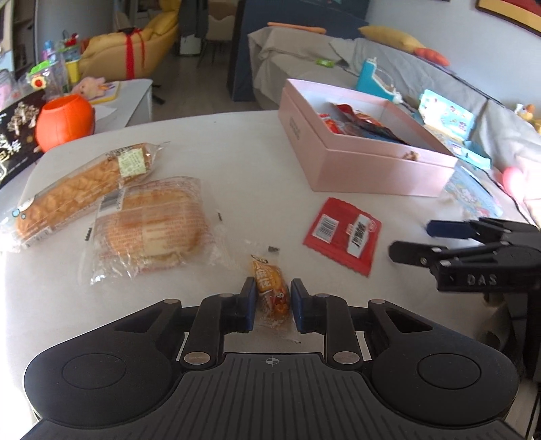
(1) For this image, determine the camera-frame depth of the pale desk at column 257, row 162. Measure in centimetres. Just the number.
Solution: 27.8
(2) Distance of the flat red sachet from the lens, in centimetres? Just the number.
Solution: 21.4
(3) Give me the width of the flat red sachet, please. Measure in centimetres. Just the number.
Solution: 6.0
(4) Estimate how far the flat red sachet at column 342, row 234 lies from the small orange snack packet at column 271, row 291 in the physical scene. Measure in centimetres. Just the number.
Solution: 10.2
